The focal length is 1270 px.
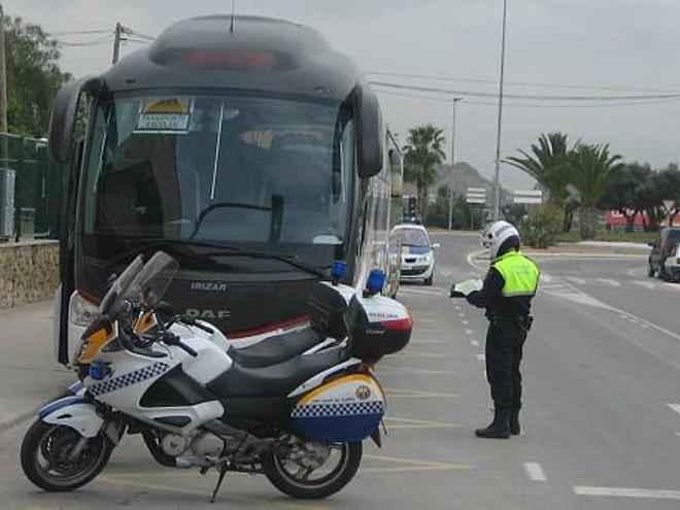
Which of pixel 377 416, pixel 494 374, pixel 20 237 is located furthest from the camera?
pixel 20 237

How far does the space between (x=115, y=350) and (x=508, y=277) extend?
397cm

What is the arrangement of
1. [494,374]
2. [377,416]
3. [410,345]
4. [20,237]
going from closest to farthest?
[377,416] < [494,374] < [410,345] < [20,237]

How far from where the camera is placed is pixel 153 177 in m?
10.9

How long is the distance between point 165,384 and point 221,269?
9.30 feet

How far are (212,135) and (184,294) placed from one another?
5.08ft

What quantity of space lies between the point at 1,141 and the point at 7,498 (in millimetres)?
13538

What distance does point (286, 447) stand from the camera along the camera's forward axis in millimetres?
7860

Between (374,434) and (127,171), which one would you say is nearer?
(374,434)

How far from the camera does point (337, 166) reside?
36.1ft

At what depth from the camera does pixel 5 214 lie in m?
20.9

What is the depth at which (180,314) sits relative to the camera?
9.20 metres

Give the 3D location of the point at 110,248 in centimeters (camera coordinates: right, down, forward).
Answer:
(-195, -5, 1080)

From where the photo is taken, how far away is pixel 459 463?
31.2 ft

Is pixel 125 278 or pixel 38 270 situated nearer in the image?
pixel 125 278

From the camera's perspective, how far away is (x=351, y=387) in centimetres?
778

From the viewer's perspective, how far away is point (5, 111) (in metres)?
42.3

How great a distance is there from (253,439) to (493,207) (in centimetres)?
5917

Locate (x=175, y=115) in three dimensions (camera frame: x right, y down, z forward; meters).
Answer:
(-1.42, -1.20, 10.99)

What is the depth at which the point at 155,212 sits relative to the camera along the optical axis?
35.4 ft

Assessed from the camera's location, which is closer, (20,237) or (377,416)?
(377,416)

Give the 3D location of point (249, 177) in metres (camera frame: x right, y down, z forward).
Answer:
(-0.77, -0.66, 10.83)

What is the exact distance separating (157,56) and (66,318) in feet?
8.18
